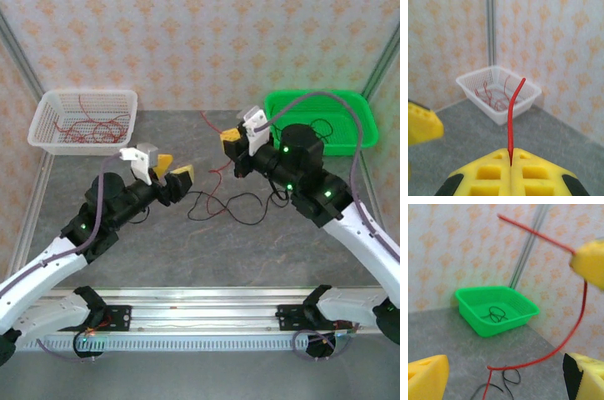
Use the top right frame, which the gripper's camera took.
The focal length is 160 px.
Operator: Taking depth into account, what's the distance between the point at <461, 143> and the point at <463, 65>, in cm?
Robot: 39.8 cm.
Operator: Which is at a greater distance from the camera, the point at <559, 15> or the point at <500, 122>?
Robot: The point at <500, 122>.
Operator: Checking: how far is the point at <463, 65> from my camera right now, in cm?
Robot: 80.5 cm.
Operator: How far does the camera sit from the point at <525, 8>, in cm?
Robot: 62.6 cm.
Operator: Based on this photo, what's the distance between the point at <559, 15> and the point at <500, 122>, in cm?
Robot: 44.8 cm.
